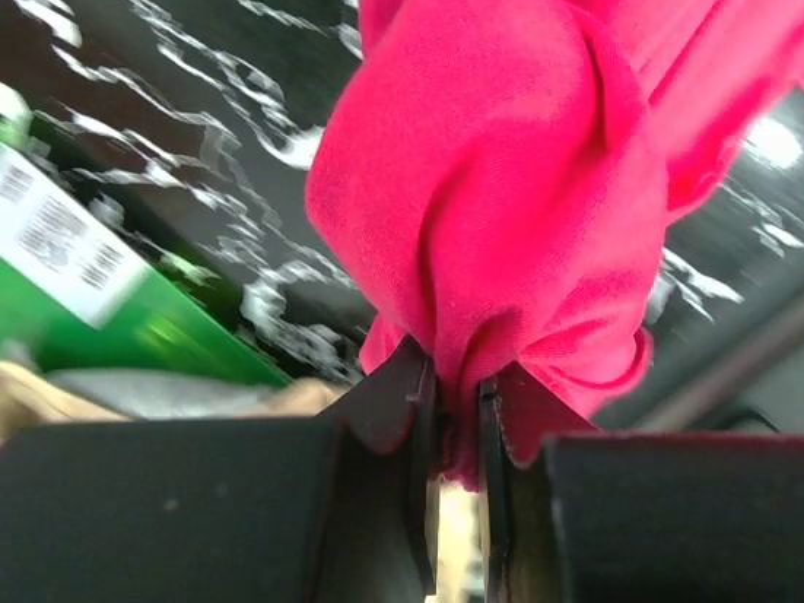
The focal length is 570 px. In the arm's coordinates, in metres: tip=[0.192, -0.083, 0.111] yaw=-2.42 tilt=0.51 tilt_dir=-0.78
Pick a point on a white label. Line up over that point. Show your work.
White label: at (53, 241)
Where the gripper would land: (461, 331)
Gap right in the picture: about -0.181 m
Gap up in the picture: about -0.010 m, ignoring height (the point only appears above the landing spot because of the viewpoint)
Picture right, in the arm's axes = (cos(yaw), sin(yaw)) = (cos(-2.42), sin(-2.42)) = (-0.751, -0.661)
Picture up, in the arm's axes = (-sin(yaw), cos(yaw)) = (0.661, -0.751)
Move = gap right * picture right + gap up * picture up = -0.181 * (-0.751, -0.661) + (-0.010) * (0.661, -0.751) = (0.129, 0.127) m
Target = tip + move = (0.192, -0.083) + (0.129, 0.127) = (0.321, 0.044) m
Length of the move = sqrt(0.129^2 + 0.127^2) = 0.181 m
Lined up to begin with (within 0.02 m)? 0.181 >= 0.02, so no
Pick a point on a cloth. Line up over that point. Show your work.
Cloth: at (572, 59)
Where the gripper would land: (461, 331)
Gap right in the picture: about 0.021 m
Gap up in the picture: about 0.068 m
Picture right, in the arm's axes = (cos(yaw), sin(yaw)) = (cos(-2.42), sin(-2.42)) = (-0.751, -0.661)
Picture up, in the arm's axes = (-sin(yaw), cos(yaw)) = (0.661, -0.751)
Move = gap right * picture right + gap up * picture up = 0.021 * (-0.751, -0.661) + 0.068 * (0.661, -0.751) = (0.029, -0.065) m
Target = tip + move = (0.192, -0.083) + (0.029, -0.065) = (0.221, -0.148) m
Length of the move = sqrt(0.029^2 + (-0.065)^2) = 0.071 m
Lined up to begin with (within 0.02 m)? 0.071 >= 0.02, so no
